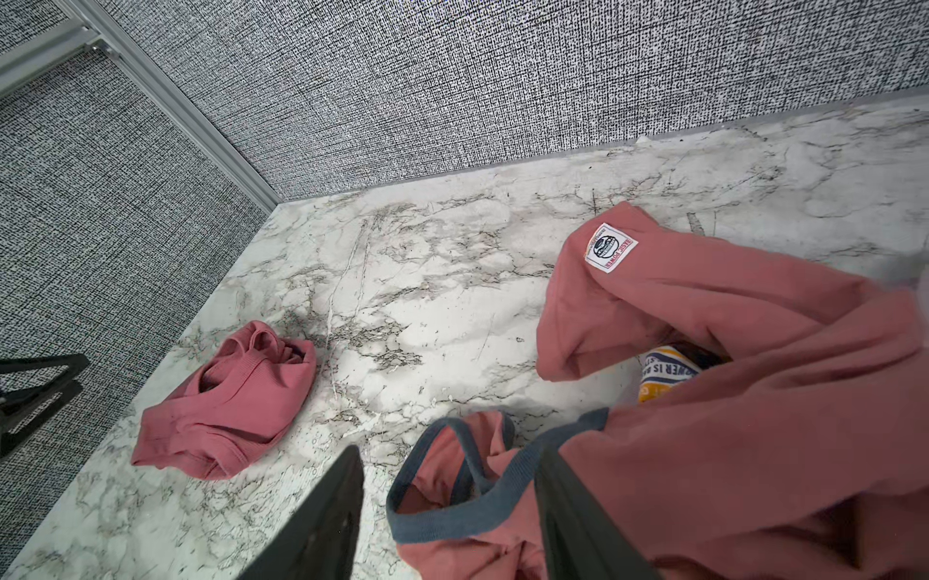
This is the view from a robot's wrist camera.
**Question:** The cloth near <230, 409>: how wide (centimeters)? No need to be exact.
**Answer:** roughly 12 cm

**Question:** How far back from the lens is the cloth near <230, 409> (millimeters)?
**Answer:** 352 mm.

